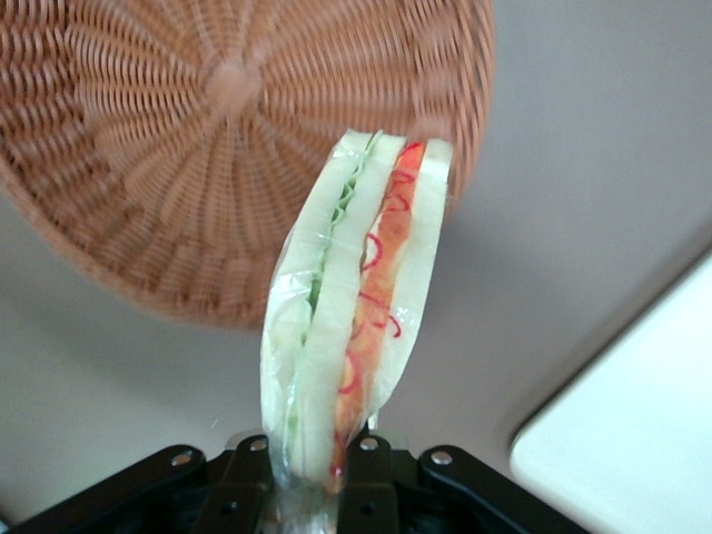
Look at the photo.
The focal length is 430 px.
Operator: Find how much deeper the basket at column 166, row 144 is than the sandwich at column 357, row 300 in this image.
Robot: 5.8 in
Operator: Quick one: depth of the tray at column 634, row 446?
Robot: 13.4 in
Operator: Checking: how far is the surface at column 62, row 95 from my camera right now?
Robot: 10.8 in
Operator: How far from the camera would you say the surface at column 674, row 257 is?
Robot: 11.3 in
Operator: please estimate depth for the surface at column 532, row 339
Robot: 12.6 in
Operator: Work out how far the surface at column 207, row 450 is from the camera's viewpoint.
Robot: 15.4 in
